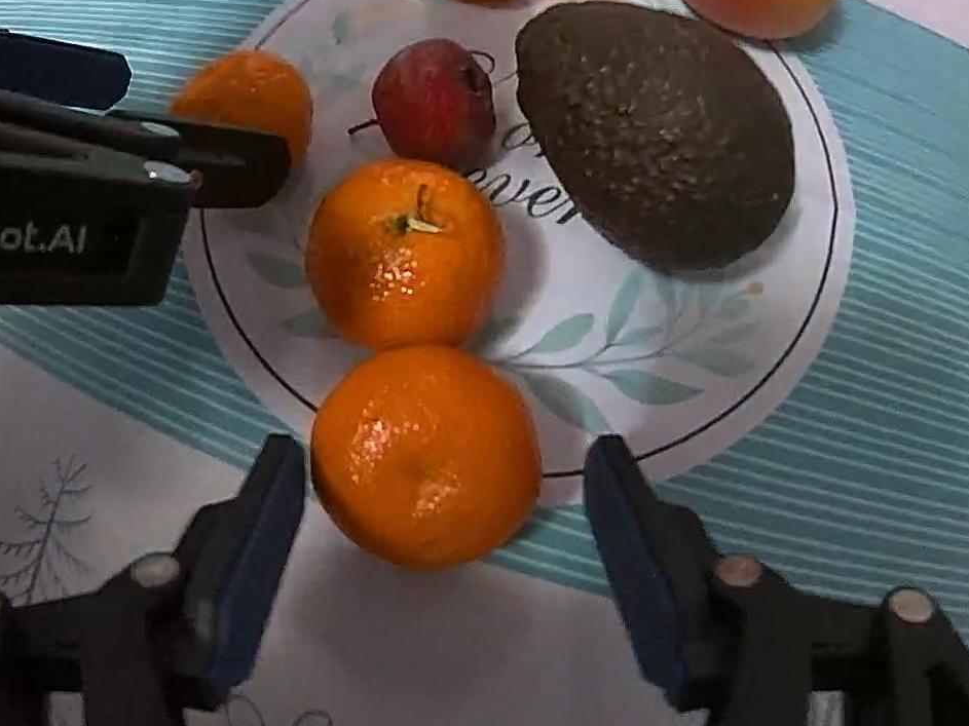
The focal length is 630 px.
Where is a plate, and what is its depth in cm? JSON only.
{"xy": [678, 367], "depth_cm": 14.8}
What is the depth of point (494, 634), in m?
0.127
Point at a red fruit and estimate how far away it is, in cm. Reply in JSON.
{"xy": [433, 93], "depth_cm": 14.8}
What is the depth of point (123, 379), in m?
0.157
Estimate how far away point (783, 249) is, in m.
0.157
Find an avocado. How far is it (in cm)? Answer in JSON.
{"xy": [656, 121], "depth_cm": 12.0}
